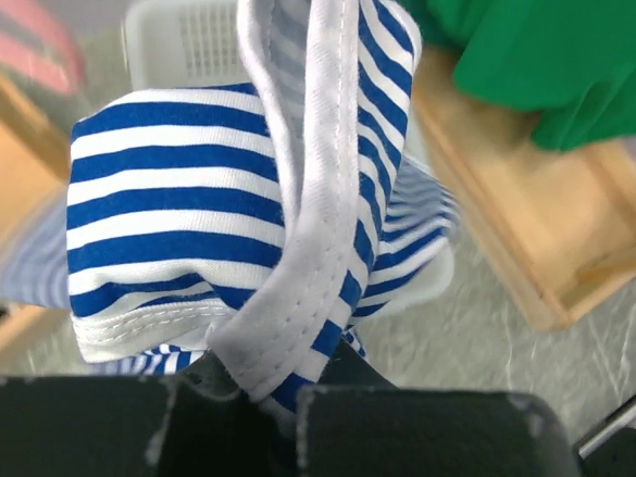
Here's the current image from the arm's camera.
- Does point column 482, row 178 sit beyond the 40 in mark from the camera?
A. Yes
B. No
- B. No
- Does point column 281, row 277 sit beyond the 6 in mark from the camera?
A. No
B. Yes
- A. No
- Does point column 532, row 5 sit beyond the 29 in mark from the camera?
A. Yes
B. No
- B. No
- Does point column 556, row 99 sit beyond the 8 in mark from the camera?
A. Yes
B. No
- A. Yes
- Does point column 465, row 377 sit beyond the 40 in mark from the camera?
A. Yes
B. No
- B. No
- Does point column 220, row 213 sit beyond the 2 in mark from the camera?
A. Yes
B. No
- A. Yes
